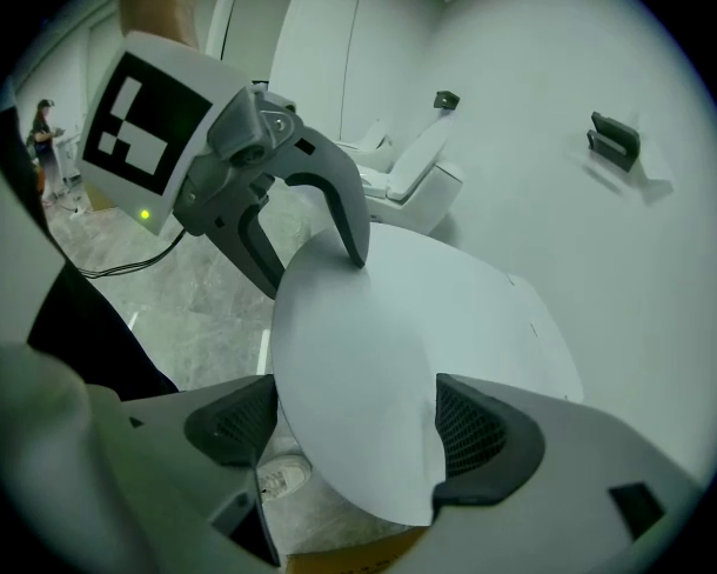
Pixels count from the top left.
Q: is the spot at (513, 265) more distant from the lens than the spot at (307, 228)
A: No.
Q: I want to know how far the spot at (513, 265) is from the spot at (355, 134).
A: 210.9 cm.
Q: Camera-to-spot at (342, 194) range?
A: 12.3 cm.
Q: Quick one: depth of the spot at (254, 306)?
A: 63.4 cm.
Q: From the camera, how far is the spot at (355, 134)?
A: 169.9 cm.
Q: Not the pixel distance, the real one: how far is the spot at (380, 126) from the spot at (254, 306)?
A: 179.6 cm.
